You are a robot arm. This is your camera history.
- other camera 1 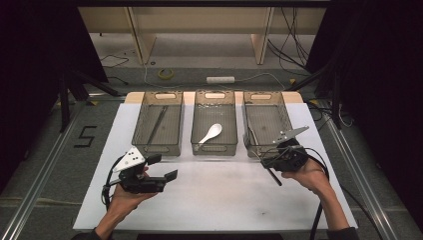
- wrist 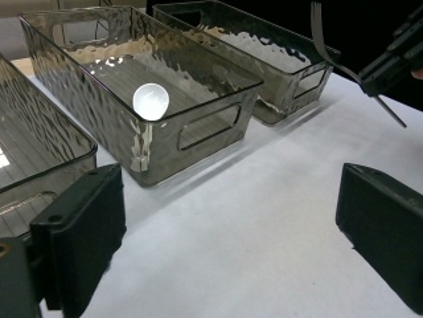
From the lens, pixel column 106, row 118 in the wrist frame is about 26.4 centimeters away.
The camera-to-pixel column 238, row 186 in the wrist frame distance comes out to 29.1 centimeters.
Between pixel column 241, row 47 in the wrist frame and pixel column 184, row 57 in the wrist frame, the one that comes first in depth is pixel column 184, row 57 in the wrist frame.
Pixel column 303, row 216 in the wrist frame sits 27.5 centimeters from the camera.
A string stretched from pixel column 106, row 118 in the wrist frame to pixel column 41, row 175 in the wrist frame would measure 11.3 centimeters.
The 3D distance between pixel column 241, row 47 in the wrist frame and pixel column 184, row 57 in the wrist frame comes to 19.7 centimeters.
